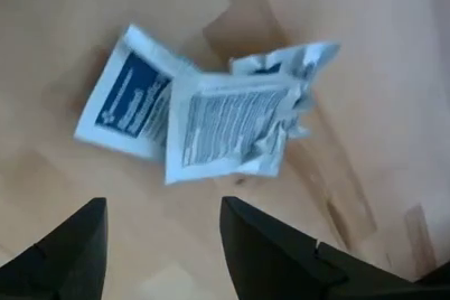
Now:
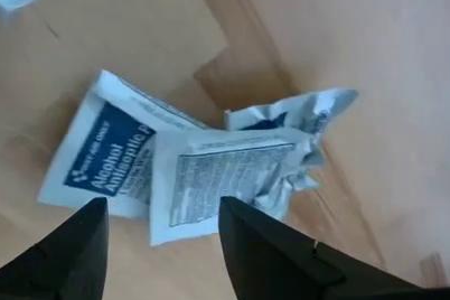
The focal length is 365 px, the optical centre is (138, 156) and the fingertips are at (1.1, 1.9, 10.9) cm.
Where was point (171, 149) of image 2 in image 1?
[185, 93]
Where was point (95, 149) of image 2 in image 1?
[121, 93]
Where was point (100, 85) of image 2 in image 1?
[127, 37]
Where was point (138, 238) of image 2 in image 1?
[154, 178]
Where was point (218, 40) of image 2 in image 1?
[222, 1]
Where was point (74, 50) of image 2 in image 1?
[106, 4]
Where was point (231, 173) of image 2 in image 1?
[234, 116]
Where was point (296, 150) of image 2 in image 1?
[288, 95]
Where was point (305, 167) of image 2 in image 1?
[296, 112]
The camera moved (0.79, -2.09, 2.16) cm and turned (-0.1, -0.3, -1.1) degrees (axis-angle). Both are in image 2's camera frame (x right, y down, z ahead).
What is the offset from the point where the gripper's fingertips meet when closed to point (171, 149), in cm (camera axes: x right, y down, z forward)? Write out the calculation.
In image 1: (185, 93)
Lens distortion: small
Without the rotation = (185, 93) rotated by (0.1, 0.3, 1.1) degrees = (188, 93)
Shift in y = 93 - 149 = -56 px
Pixels from centre = 93 - 156 = -63 px
Depth = (focal length · move down - pixels from centre · move ahead) / shift = (365 · (-2.09) - (-63) · 2.16) / (-56) = (-762.85 - (-136.08)) / (-56) = -626.77 / (-56) = 11.2 cm
Right of the camera = (x - centre x) · depth / focal length = (171 - 138) · 11.2 / 365 = 1.0 cm
Down from the camera = (y - centre y) · depth / focal length = (149 - 156) · 11.2 / 365 = -0.2 cm
From the fingertips = (right, down, depth) - fingertips = (1.0, -0.2, 11.2) - (1.1, 1.9, 10.9) = (-0.1, -2.1, 0.3) cm
Would the fingertips close on that exact spot? no
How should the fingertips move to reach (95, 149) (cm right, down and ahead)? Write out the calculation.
In image 1: (121, 93)
Lens distortion: small
Without the rotation = (121, 93) rotated by (0.1, 0.3, 1.1) degrees = (124, 92)
Shift in y = 92 - 149 = -57 px
Pixels from centre = 92 - 156 = -64 px
Depth = (focal length · move down - pixels from centre · move ahead) / shift = (365 · (-2.09) - (-64) · 2.16) / (-57) = (-762.85 - (-138.24)) / (-57) = -624.61 / (-57) = 11.0 cm
Right of the camera = (x - centre x) · depth / focal length = (95 - 138) · 11.0 / 365 = -1.3 cm
Down from the camera = (y - centre y) · depth / focal length = (149 - 156) · 11.0 / 365 = -0.2 cm
From the fingertips = (right, down, depth) - fingertips = (-1.3, -0.2, 11.0) - (1.1, 1.9, 10.9) = (-2.4, -2.1, 0.1) cm
Would the fingertips close on that exact spot? no
